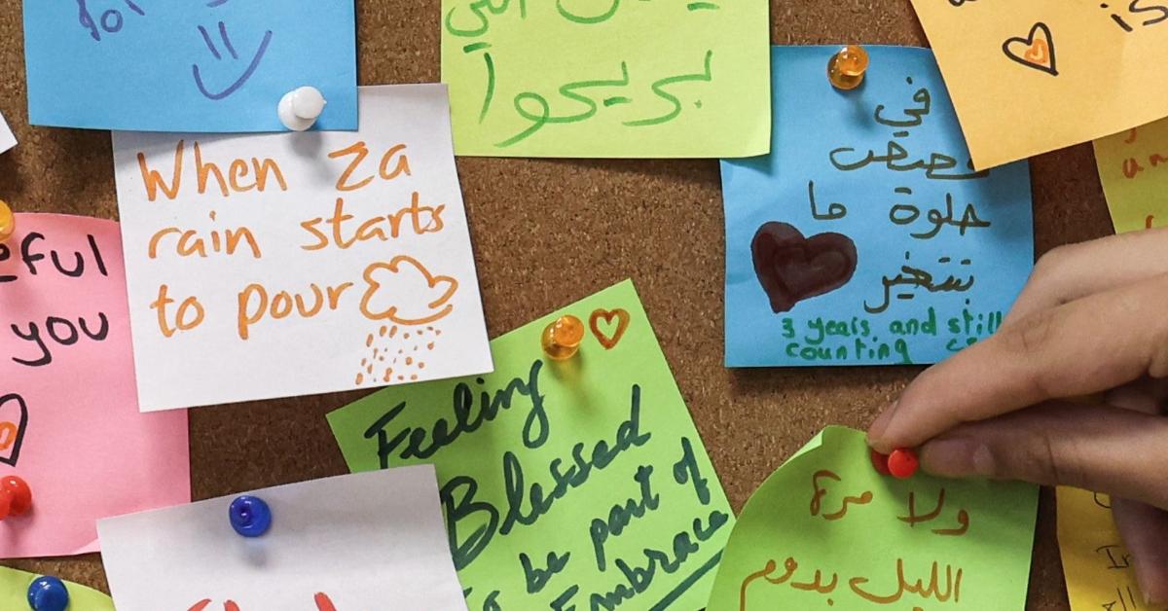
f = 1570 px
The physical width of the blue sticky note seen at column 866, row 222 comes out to 74 millimetres.
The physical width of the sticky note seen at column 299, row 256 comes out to 76 millimetres.
